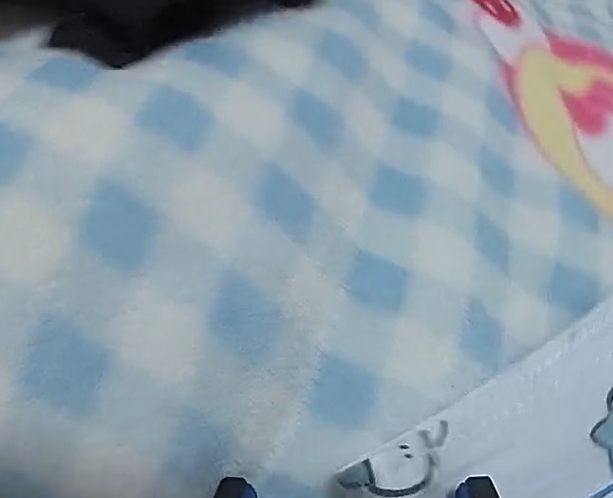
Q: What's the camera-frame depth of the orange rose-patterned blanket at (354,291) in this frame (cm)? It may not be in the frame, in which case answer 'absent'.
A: absent
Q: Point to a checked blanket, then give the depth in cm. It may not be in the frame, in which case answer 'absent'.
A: (176,246), 11.0cm
